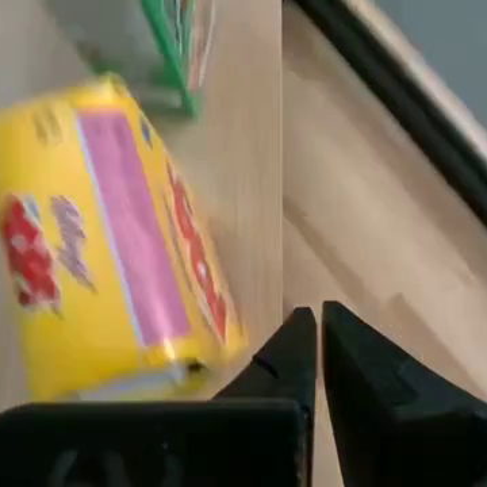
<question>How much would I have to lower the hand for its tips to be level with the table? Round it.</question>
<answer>~11 centimetres.</answer>
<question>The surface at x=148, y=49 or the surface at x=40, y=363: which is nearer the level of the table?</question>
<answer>The surface at x=148, y=49.</answer>
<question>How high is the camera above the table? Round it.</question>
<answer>~22 centimetres.</answer>
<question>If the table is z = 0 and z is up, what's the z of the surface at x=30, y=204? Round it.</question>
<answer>~13 centimetres.</answer>
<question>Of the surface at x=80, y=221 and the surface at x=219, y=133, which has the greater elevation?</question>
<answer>The surface at x=80, y=221.</answer>
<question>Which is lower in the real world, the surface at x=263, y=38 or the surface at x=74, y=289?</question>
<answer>The surface at x=263, y=38.</answer>
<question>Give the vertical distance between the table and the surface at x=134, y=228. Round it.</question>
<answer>~12 centimetres.</answer>
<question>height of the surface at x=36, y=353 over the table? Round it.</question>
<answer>~13 centimetres.</answer>
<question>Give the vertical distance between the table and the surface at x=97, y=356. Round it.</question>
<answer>~13 centimetres.</answer>
